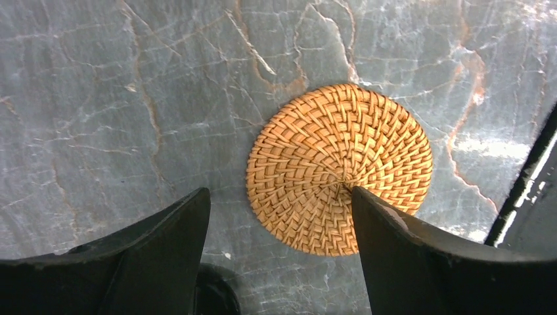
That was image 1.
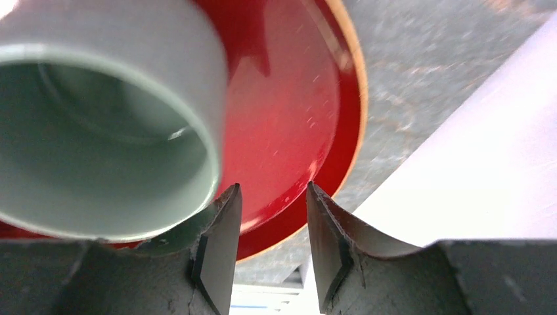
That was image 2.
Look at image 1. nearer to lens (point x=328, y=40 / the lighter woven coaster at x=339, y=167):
point x=328, y=40
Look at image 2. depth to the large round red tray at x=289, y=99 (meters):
0.202
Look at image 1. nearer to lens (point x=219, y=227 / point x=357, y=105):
point x=357, y=105
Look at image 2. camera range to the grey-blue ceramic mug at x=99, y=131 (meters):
0.174
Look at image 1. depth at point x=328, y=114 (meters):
0.138
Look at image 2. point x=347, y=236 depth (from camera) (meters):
0.081
